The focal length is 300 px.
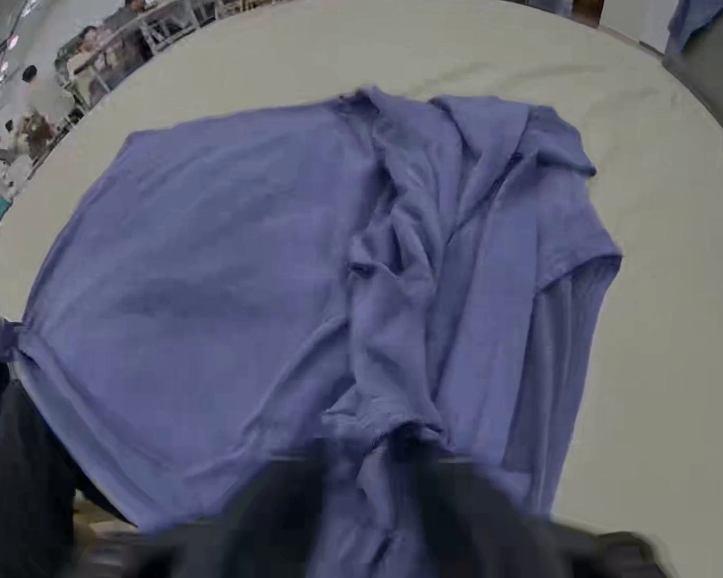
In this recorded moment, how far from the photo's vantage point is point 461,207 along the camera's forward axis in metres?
0.128

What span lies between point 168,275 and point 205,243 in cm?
2.8

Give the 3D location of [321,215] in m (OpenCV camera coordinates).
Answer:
(-0.020, -0.038, 0.149)

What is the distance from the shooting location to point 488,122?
14.4cm

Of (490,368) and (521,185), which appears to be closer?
(490,368)

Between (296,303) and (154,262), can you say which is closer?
(296,303)

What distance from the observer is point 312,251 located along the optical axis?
0.140 meters

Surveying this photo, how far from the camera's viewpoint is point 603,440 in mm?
109

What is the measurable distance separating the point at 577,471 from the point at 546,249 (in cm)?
11.7

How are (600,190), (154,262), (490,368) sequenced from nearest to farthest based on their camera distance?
(490,368)
(154,262)
(600,190)

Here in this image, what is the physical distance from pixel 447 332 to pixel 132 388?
16.1 cm

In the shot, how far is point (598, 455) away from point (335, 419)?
14.2 centimetres

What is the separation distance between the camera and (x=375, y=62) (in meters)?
0.326

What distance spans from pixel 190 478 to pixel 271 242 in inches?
4.82

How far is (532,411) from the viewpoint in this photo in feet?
0.319

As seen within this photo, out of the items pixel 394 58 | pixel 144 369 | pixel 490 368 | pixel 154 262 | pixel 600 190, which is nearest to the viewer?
pixel 490 368

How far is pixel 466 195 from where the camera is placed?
129mm

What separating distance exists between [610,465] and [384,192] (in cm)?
19.4

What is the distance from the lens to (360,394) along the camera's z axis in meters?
0.101

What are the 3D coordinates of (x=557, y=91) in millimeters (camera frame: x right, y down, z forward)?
(240, -254, 265)

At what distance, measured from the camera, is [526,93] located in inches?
10.26

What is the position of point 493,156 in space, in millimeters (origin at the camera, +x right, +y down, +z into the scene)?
(67, -70, 134)
